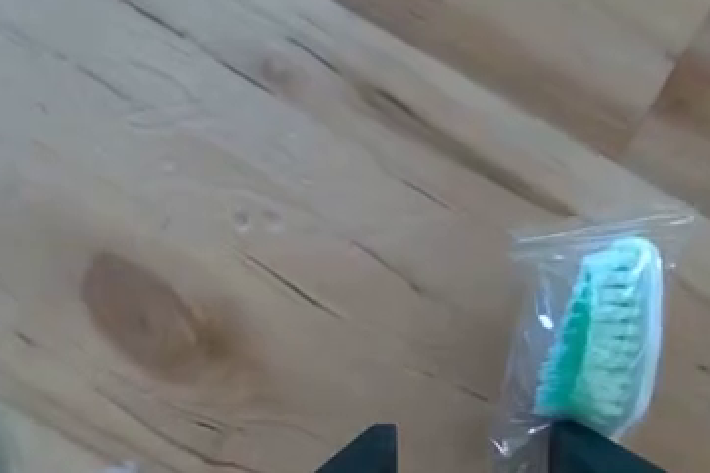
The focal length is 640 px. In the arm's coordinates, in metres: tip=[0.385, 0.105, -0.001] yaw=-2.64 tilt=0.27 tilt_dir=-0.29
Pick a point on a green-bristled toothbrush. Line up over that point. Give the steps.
Green-bristled toothbrush: pixel (592, 333)
Where the gripper would land: (486, 433)
Gap right in the image ≈ 0.017 m
Gap up in the image ≈ 0.019 m
Image right, in the arm's axes = (cos(yaw), sin(yaw)) = (cos(-2.64), sin(-2.64)) = (-0.877, -0.481)
Image up, in the arm's axes = (-sin(yaw), cos(yaw)) = (0.481, -0.877)
Move = gap right × image right + gap up × image up = 0.017 × (-0.877, -0.481) + 0.019 × (0.481, -0.877) = (-0.006, -0.025) m
New position = tip + move = (0.385, 0.105) + (-0.006, -0.025) = (0.379, 0.080) m
Length of the move = √((-0.006)² + (-0.025)²) = 0.026 m
Lined up before the move (within 0.02 m)? 0.026 ≥ 0.02, so no
